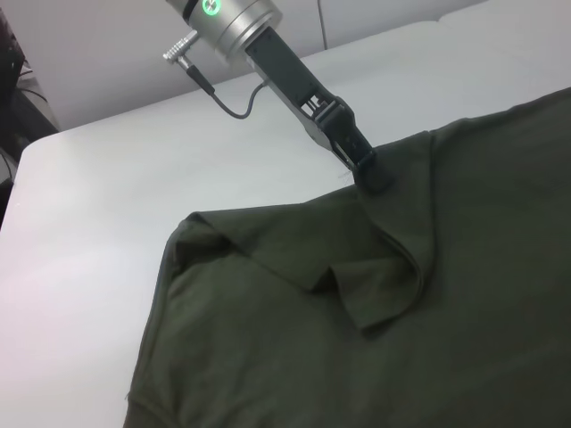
Point <523, 279> has a depth from the camera of 13.8 inches.
In this image, the depth of point <296, 336> is roughly 13.7 inches.
The photo places point <352, 98> at a depth of 25.0 inches.
Measured from the camera, point <141, 24> is 28.5 inches away.
From the lens, point <236, 360> is about 13.5 inches away.
The camera sees point <337, 274> at a depth of 15.1 inches.
Point <201, 278> is at a depth of 16.5 inches.
The distance from point <523, 279> to point <296, 336> is 5.9 inches.
